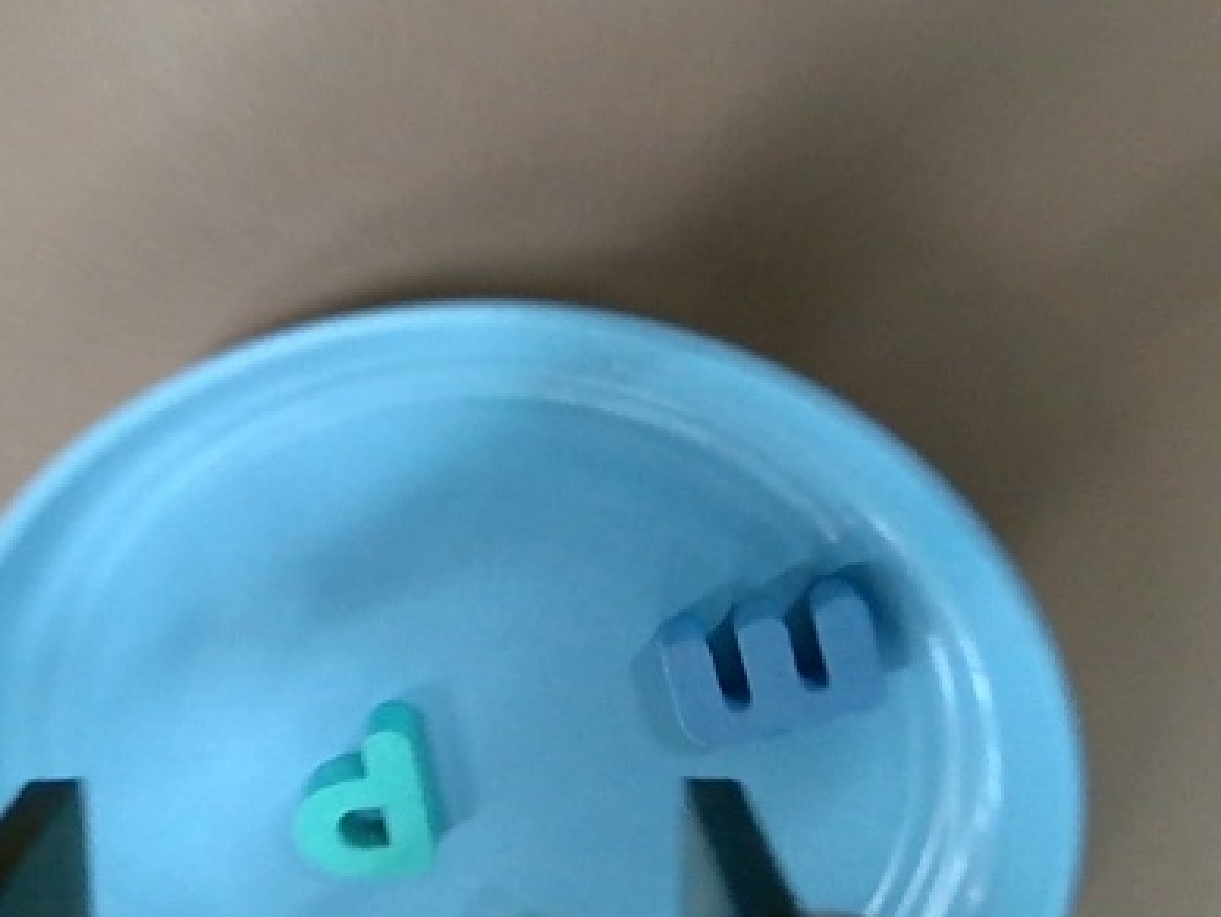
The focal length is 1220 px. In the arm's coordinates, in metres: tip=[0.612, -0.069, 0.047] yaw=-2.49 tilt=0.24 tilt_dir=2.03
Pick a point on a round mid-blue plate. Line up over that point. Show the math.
Round mid-blue plate: pixel (456, 507)
Where the gripper would land: (415, 623)
Error right in the picture ≈ 0.008 m
Error up in the picture ≈ 0.023 m
Picture right, in the arm's axes = (cos(yaw), sin(yaw)) = (cos(-2.49), sin(-2.49)) = (-0.795, -0.606)
Picture up, in the arm's axes = (-sin(yaw), cos(yaw)) = (0.606, -0.795)
Move = error right · picture right + error up · picture up = 0.008 · (-0.795, -0.606) + 0.023 · (0.606, -0.795) = (0.008, -0.023) m
New position = tip + move = (0.612, -0.069) + (0.008, -0.023) = (0.620, -0.092) m
Distance to move = √(0.008² + (-0.023)²) = 0.024 m
Lined up before moving (within 0.02 m)? 0.024 ≥ 0.02, so no
